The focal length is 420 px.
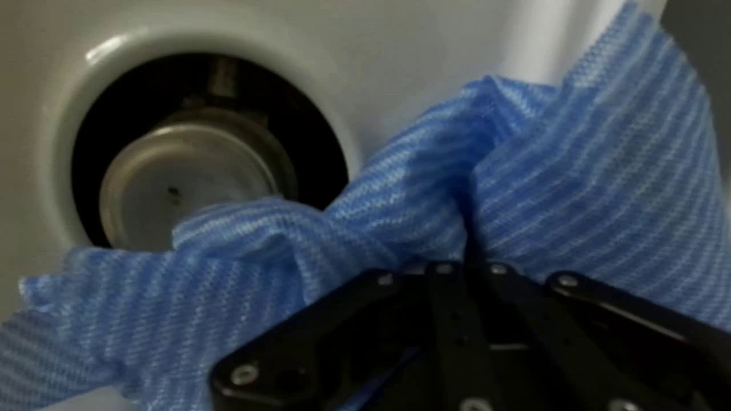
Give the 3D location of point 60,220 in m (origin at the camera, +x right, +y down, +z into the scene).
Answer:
(-0.118, 0.005, 0.160)

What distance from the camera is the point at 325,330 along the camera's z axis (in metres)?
0.098

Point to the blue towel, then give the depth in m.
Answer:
[599,188], 0.126 m

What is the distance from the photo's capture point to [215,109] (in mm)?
156

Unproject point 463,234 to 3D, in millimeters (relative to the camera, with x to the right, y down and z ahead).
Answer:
(31, 9, 139)

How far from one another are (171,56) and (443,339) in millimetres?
134

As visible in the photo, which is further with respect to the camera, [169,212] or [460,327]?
[169,212]

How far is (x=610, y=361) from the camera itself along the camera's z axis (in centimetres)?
8.1

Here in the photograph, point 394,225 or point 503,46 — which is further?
point 503,46

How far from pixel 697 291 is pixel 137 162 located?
191 millimetres

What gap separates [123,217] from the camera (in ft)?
0.485

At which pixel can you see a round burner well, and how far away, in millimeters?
(194, 166), 144 millimeters

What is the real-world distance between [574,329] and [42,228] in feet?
0.605

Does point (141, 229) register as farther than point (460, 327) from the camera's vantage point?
Yes

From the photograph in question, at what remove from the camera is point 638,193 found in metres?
0.127

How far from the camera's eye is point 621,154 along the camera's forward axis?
4.92 inches

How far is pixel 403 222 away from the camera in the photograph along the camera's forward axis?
12.9 cm

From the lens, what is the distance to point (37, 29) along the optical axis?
142 mm

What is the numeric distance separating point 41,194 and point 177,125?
6.4cm
